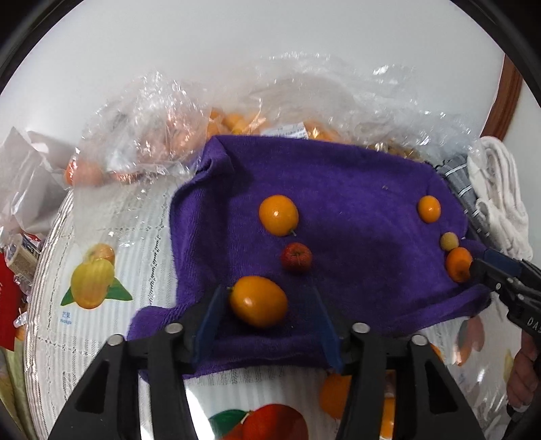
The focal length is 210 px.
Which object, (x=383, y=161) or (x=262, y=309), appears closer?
(x=262, y=309)

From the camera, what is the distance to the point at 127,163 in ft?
0.59

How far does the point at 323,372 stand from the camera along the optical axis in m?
0.12

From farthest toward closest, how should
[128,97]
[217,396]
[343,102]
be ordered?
[343,102]
[128,97]
[217,396]

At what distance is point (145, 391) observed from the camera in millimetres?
95

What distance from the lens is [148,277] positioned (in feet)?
0.48

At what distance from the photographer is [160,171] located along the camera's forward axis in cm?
16.6

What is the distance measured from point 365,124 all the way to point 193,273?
27.5 centimetres

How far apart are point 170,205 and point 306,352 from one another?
0.14m

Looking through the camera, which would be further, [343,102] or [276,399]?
[343,102]

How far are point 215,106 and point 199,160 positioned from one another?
10.2cm

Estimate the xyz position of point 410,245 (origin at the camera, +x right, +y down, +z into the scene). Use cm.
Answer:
(15.2, 1.1, 18.3)

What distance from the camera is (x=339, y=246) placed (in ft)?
0.57

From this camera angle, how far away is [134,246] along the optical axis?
0.524 ft

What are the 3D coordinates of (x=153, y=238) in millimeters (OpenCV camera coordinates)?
(-102, 3, 167)

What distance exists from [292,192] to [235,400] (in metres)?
0.19

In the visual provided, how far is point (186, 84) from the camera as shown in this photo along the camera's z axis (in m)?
0.20

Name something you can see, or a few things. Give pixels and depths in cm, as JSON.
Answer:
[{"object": "oval orange fruit", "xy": [258, 301], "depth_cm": 10.6}, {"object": "small red fruit", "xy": [297, 257], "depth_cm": 14.5}, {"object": "purple towel", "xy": [355, 189], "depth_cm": 22.5}, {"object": "tablecloth", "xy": [112, 237], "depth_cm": 16.1}]
